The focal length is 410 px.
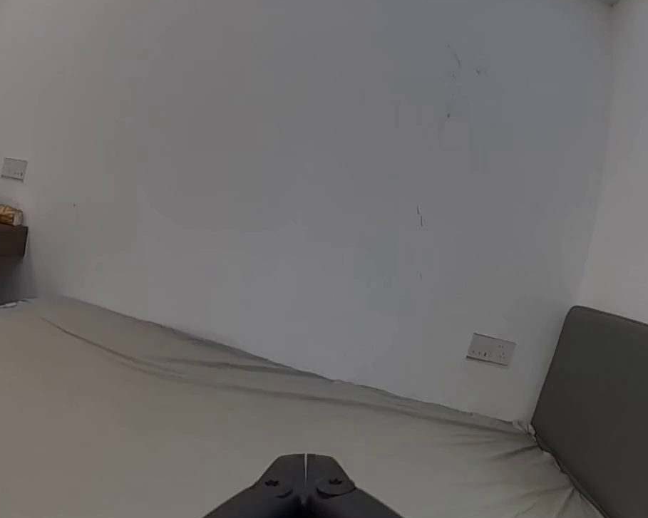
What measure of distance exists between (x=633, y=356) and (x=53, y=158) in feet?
7.369

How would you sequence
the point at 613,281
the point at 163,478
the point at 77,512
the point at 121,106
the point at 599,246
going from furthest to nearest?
1. the point at 121,106
2. the point at 599,246
3. the point at 613,281
4. the point at 163,478
5. the point at 77,512

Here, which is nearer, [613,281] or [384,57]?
[613,281]

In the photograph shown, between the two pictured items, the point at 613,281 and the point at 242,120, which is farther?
the point at 242,120

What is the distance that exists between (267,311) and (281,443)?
61.8 cm

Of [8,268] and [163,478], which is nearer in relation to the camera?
[163,478]

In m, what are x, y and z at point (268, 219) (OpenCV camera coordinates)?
(-0.198, -0.142, 1.434)

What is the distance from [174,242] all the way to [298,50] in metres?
0.868

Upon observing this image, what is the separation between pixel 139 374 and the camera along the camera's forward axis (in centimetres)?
102.5

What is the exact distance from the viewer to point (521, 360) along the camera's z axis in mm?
1374

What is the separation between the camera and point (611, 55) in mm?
1319

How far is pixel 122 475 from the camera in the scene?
59.5 cm

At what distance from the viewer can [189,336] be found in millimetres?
1448

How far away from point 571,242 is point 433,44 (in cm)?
90.8

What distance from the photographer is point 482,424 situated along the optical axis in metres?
1.276

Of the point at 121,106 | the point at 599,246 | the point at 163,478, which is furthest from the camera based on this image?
the point at 121,106

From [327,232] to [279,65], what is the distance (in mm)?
665

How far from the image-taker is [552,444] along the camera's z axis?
44.51 inches

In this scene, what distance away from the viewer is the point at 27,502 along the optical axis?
0.432 metres

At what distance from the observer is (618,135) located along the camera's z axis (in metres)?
1.257

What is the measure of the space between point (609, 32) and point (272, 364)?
2001 millimetres

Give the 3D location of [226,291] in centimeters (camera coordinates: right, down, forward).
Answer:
(-35.8, 11.6, 145.0)

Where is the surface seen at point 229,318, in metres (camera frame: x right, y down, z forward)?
(-0.347, 0.216, 1.452)
